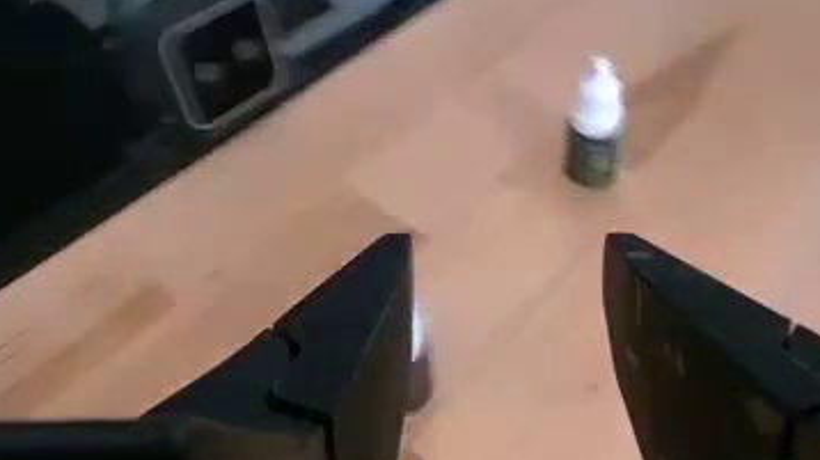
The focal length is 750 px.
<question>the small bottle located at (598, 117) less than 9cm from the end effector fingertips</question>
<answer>no</answer>
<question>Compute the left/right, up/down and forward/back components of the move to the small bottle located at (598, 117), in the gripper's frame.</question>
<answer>right: 4.1cm, down: 2.7cm and forward: 14.1cm</answer>
